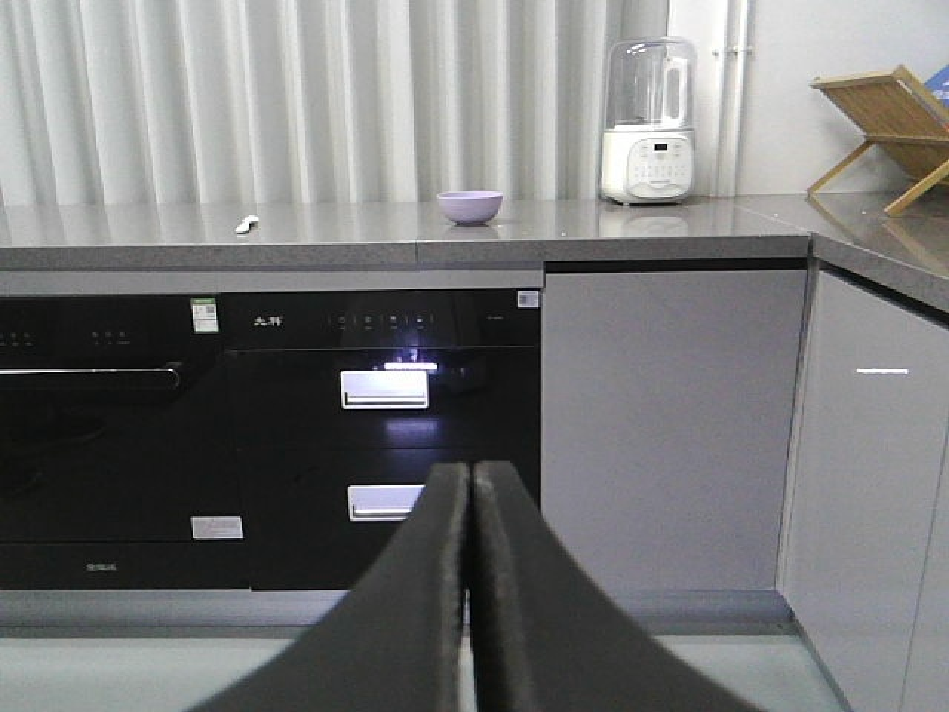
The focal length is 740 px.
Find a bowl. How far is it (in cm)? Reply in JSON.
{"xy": [470, 208], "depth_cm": 139.9}
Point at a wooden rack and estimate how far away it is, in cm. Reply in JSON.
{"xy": [890, 125], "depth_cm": 156.9}
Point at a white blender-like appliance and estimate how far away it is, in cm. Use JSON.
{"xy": [648, 125], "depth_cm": 165.7}
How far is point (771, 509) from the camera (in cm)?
141.3
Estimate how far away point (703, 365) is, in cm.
132.9
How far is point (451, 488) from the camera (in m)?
0.105
